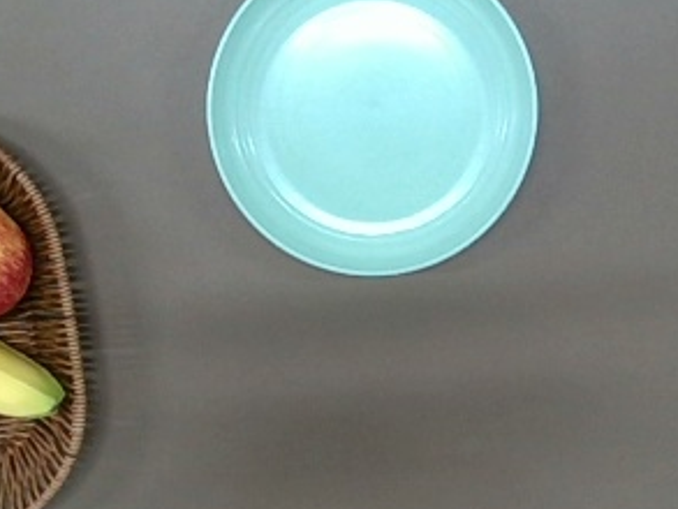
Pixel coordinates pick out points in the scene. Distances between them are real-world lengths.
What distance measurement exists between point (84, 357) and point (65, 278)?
0.07m

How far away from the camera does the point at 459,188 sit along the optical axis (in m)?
0.55

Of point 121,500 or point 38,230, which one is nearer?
point 38,230

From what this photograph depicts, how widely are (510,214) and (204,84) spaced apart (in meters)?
0.21

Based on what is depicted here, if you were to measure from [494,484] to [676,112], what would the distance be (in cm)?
26.6

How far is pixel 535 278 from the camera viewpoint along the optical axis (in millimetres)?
567

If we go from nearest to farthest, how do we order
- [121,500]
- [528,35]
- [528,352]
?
[528,35], [528,352], [121,500]

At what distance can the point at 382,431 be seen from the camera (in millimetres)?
592

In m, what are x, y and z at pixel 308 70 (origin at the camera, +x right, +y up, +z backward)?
(-0.018, 0.113, -0.546)

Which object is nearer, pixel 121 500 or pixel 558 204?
pixel 558 204

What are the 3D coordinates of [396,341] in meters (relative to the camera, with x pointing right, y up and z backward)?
(0.038, -0.056, -0.580)

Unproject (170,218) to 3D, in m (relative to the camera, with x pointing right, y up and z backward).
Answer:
(-0.107, 0.023, -0.576)

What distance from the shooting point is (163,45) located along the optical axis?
1.826 ft

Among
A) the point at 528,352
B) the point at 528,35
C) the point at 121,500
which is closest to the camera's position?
the point at 528,35

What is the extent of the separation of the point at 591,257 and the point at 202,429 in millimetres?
276

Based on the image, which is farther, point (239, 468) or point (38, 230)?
point (239, 468)

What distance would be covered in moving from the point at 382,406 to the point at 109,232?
0.21m

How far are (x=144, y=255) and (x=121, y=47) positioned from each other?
13.2 cm

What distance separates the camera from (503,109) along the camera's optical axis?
0.54 metres

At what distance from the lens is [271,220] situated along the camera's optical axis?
0.55 metres

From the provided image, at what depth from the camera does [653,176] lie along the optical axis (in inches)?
21.68

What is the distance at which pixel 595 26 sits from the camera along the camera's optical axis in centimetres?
53.7

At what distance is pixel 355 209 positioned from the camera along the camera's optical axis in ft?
1.83
